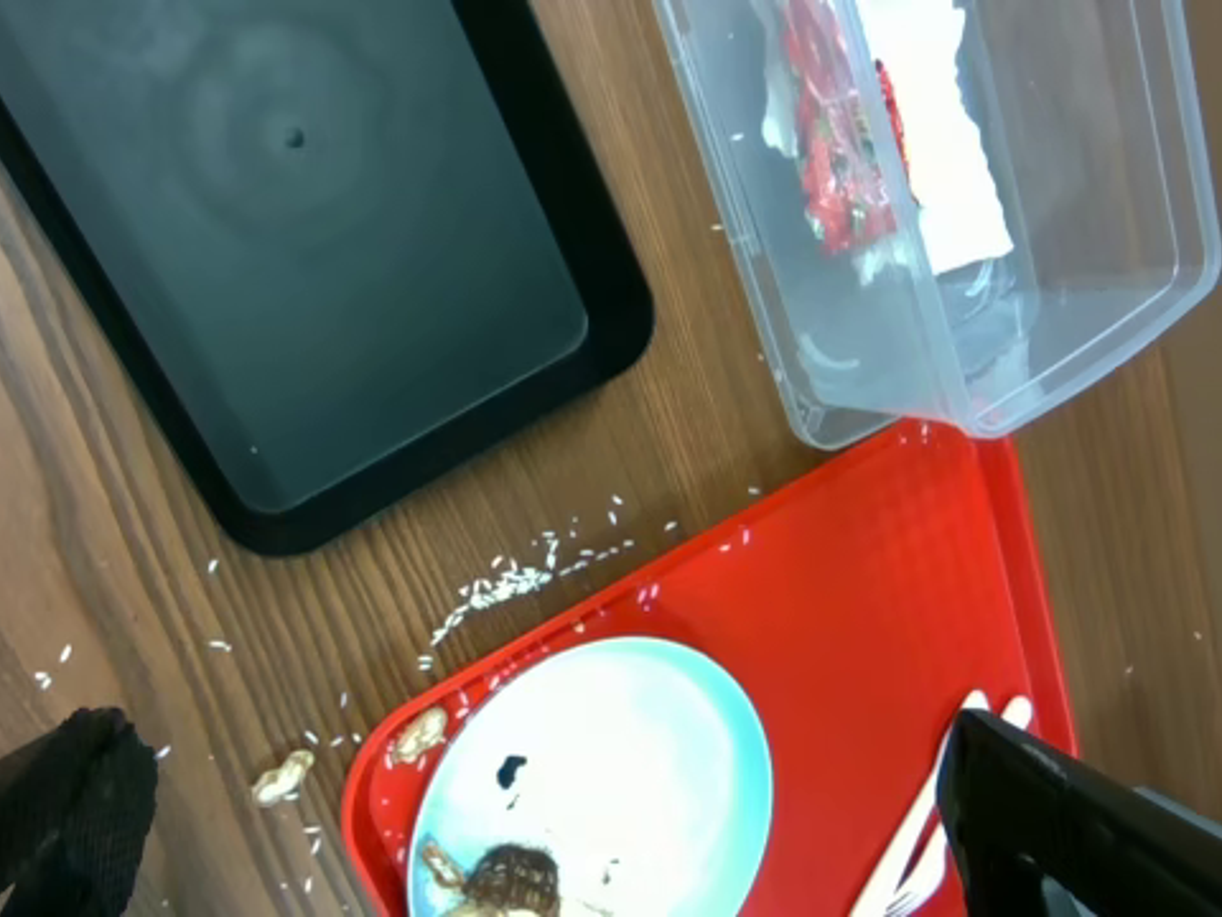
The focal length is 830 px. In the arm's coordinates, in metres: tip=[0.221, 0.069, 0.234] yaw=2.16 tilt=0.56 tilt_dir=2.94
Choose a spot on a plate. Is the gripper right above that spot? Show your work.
Plate: pixel (607, 762)
Going straight down, the gripper lands at: (279, 500)
Offset right in the image ≈ 0.144 m
Offset up in the image ≈ -0.127 m
Image right, in the arm's axes = (cos(yaw), sin(yaw)) = (cos(2.16), sin(2.16)) = (-0.556, 0.831)
Image up, in the arm's axes = (-sin(yaw), cos(yaw)) = (-0.831, -0.556)
Move = offset right * image right + offset up * image up = 0.144 * (-0.556, 0.831) + (-0.127) * (-0.831, -0.556) = (0.025, 0.190) m
Target = tip + move = (0.221, 0.069) + (0.025, 0.190) = (0.246, 0.259) m
Distance to move = sqrt(0.025^2 + 0.190^2) = 0.192 m
Lined up (within 0.02 m)? 0.192 >= 0.02, so no
